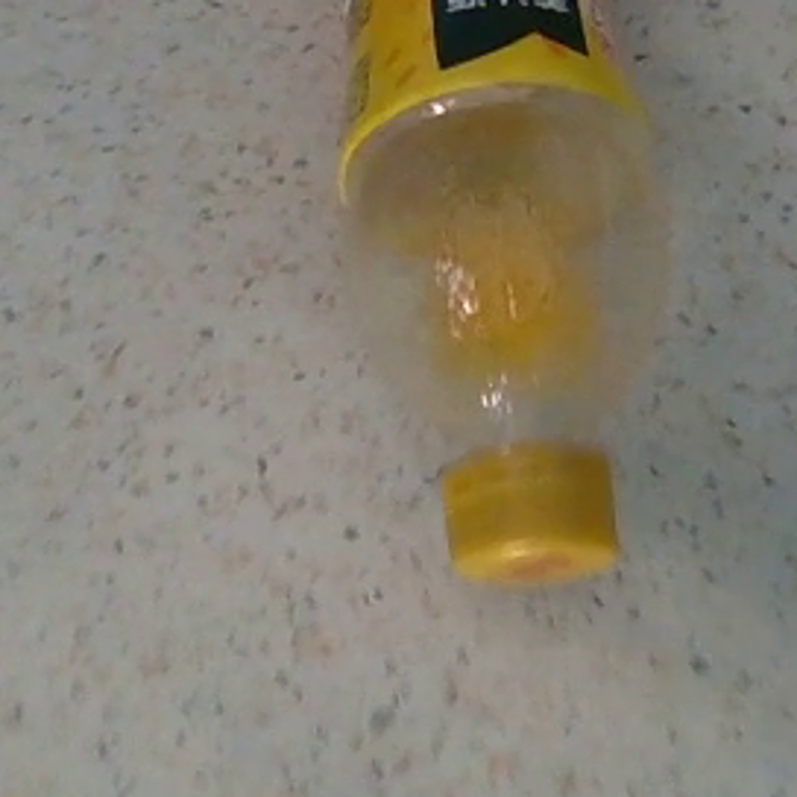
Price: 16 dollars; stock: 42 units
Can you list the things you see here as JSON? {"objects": ["clear plastic bottle with a yellow cap and a yellow label", "speckled light surface"]}
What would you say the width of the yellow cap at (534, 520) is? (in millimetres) around 29 mm
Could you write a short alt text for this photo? A yellow-capped plastic bottle on a speckled surface.
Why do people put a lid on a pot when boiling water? A lid traps heat and steam, so the water boils faster.
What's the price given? 16 dollars
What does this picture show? A clear plastic bottle with a yellow cap and a yellow label lies on a light, speckled surface.
